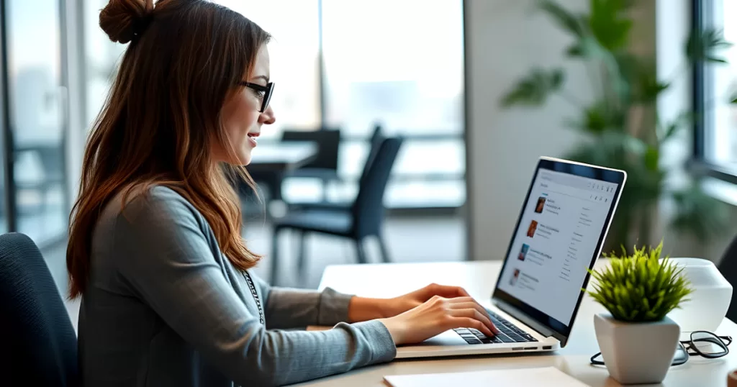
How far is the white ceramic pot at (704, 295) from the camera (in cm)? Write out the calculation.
Edge pixels: (700, 258), (700, 330)
Real size ≈ 11.2 cm
Size in pixels = 330 - 258 = 72 px
Focal length ≈ 780 px
Depth = focal length · real size / size in pixels = 780 · 11.2 / 72 = 121.3 cm
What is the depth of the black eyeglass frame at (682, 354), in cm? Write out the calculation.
Edge pixels: (590, 365), (732, 339)
Real size ≈ 21.1 cm
Size in pixels = √((732 - 590)² + (365 - 339)²) = 144 px
Depth = focal length · real size / size in pixels = 780 · 21.1 / 144 = 114.3 cm
